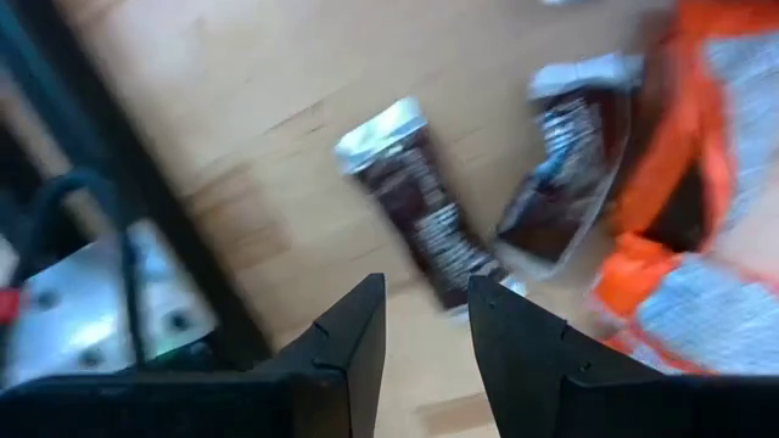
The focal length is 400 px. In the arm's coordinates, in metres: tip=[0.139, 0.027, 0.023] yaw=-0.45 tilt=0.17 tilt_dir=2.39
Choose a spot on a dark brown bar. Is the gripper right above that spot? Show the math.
Dark brown bar: at (420, 225)
Going straight down, the gripper lands at: (435, 255)
Gap right in the picture ≈ -0.005 m
Gap up in the picture ≈ 0.010 m
Picture right, in the arm's axes = (cos(yaw), sin(yaw)) = (cos(-0.45), sin(-0.45)) = (0.900, -0.435)
Picture up, in the arm's axes = (-sin(yaw), cos(yaw)) = (0.435, 0.900)
Move = gap right × picture right + gap up × picture up = -0.005 × (0.900, -0.435) + 0.010 × (0.435, 0.900) = (0.000, 0.011) m
Goal = tip + move = (0.139, 0.027) + (0.000, 0.011) = (0.139, 0.038) m
Length of the move = √(0.000² + 0.011²) = 0.011 m
Lined up (within 0.02 m)? 0.011 < 0.02, so yes
